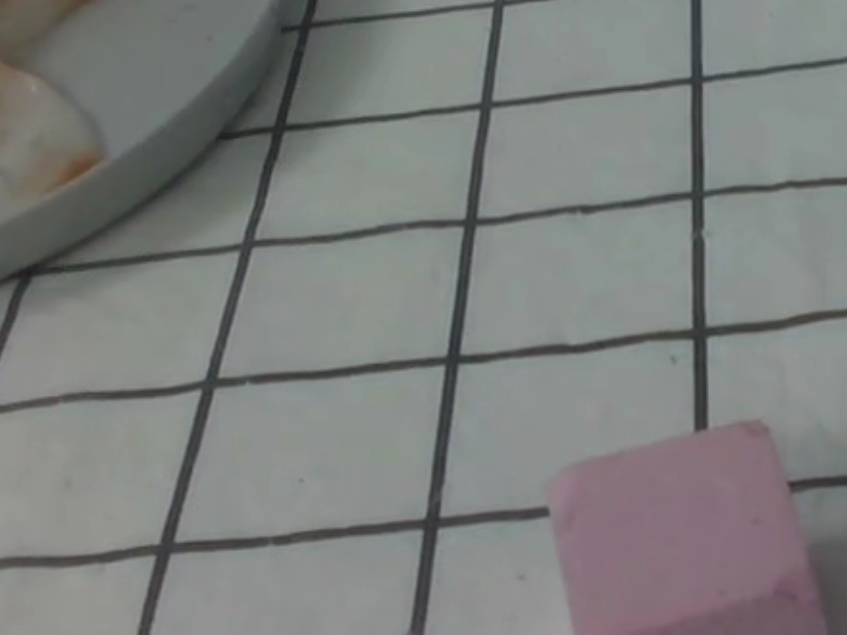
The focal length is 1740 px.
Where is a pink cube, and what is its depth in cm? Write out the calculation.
Pixel: (676, 526)
Edge pixels: (575, 627), (810, 568)
Size in the image = √((810 − 575)² + (627 − 568)²) = 242 px
True size ≈ 3.4 cm
Depth = focal length × true size ÷ size in the image = 1740 × 3.4 ÷ 242 = 24.4 cm
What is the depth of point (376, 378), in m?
0.334
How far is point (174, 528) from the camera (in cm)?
31.5
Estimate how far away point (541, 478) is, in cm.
31.0
